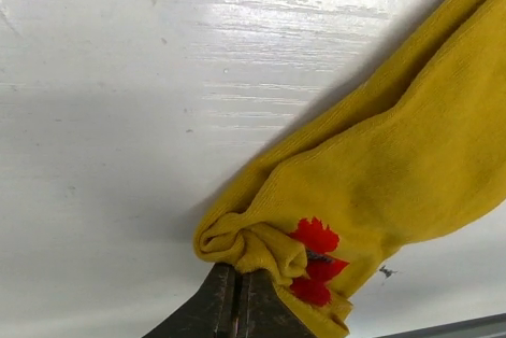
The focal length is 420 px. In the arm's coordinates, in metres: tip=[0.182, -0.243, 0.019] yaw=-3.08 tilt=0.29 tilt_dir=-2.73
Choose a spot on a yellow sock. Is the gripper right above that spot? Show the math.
Yellow sock: pixel (490, 86)
Going straight down, the gripper lands at: (235, 246)
Offset right in the picture ≈ 0.080 m
Offset up in the picture ≈ 0.056 m
Picture right, in the arm's axes = (cos(yaw), sin(yaw)) = (cos(-3.08), sin(-3.08)) = (-0.998, -0.062)
Picture up, in the arm's axes = (-sin(yaw), cos(yaw)) = (0.062, -0.998)
Move = offset right × picture right + offset up × picture up = 0.080 × (-0.998, -0.062) + 0.056 × (0.062, -0.998) = (-0.076, -0.061) m
New position = tip + move = (0.182, -0.243) + (-0.076, -0.061) = (0.106, -0.304) m
Distance to move = √((-0.076)² + (-0.061)²) = 0.097 m
Lined up (within 0.02 m)? 0.097 ≥ 0.02, so no
